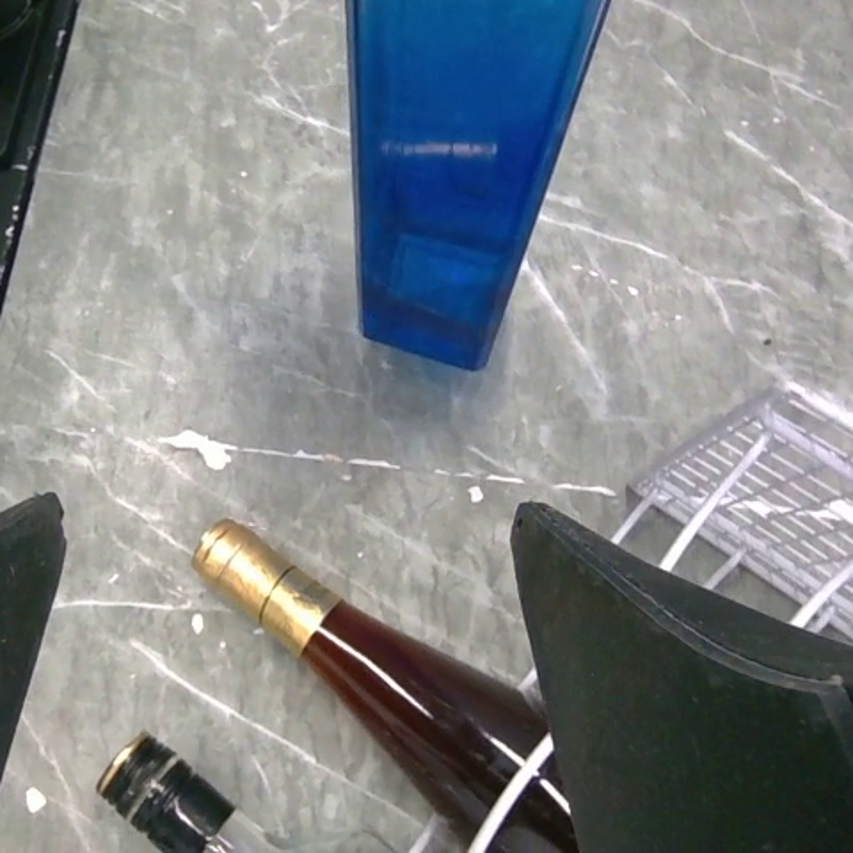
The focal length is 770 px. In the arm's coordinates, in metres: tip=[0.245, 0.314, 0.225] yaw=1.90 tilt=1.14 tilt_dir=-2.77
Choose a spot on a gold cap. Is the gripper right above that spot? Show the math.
Gold cap: pixel (269, 587)
Where the gripper would land: (346, 587)
Error right in the image: about -0.029 m
Error up in the image: about -0.003 m
Image right, in the arm's axes = (cos(yaw), sin(yaw)) = (cos(1.90), sin(1.90)) = (-0.323, 0.946)
Image up, in the arm's axes = (-sin(yaw), cos(yaw)) = (-0.946, -0.323)
Move = error right * image right + error up * image up = -0.029 * (-0.323, 0.946) + (-0.003) * (-0.946, -0.323) = (0.012, -0.026) m
New position = tip + move = (0.245, 0.314) + (0.012, -0.026) = (0.257, 0.288) m
Distance to move = sqrt(0.012^2 + (-0.026)^2) = 0.029 m
Lined up (within 0.02 m)? 0.029 >= 0.02, so no
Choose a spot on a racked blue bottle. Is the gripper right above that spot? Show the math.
Racked blue bottle: pixel (468, 66)
Where the gripper would land: (346, 587)
Error right in the image: about 0.043 m
Error up in the image: about 0.110 m
Image right, in the arm's axes = (cos(yaw), sin(yaw)) = (cos(1.90), sin(1.90)) = (-0.323, 0.946)
Image up, in the arm's axes = (-sin(yaw), cos(yaw)) = (-0.946, -0.323)
Move = error right * image right + error up * image up = 0.043 * (-0.323, 0.946) + 0.110 * (-0.946, -0.323) = (-0.118, 0.005) m
New position = tip + move = (0.245, 0.314) + (-0.118, 0.005) = (0.127, 0.319) m
Distance to move = sqrt((-0.118)^2 + 0.005^2) = 0.118 m
Lined up (within 0.02 m)? 0.118 >= 0.02, so no
